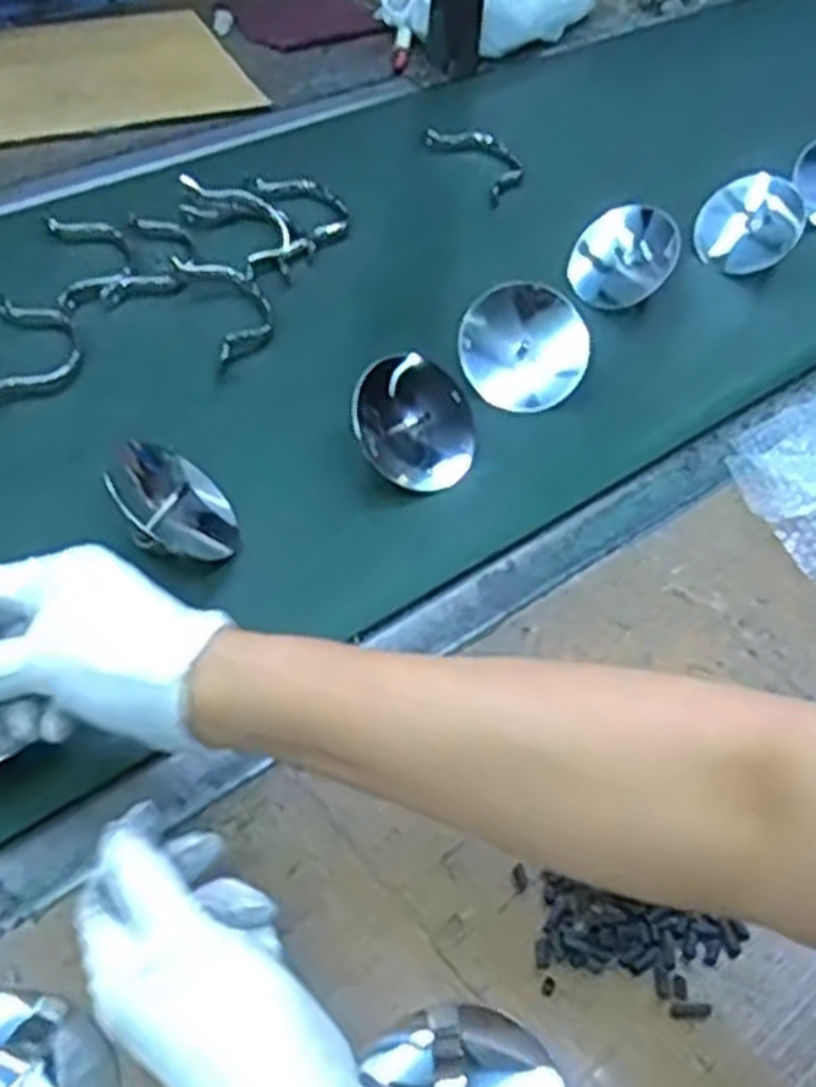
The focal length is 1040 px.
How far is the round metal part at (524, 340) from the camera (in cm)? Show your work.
Endpoints: (457, 347), (591, 347)
True span ≈ 9.0 cm
Span in the image = 591 − 457 = 134 px
Distance = focal length × true span ÷ span in the image = 1040 × 9.0 ÷ 134 = 69.9 cm
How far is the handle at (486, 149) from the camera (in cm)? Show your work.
Endpoints: (429, 127), (504, 194)
True span ≈ 8.9 cm
Span in the image = √((504 − 429)² + (194 − 127)²) = 101 px
Distance = focal length × true span ÷ span in the image = 1040 × 8.9 ÷ 101 = 91.6 cm
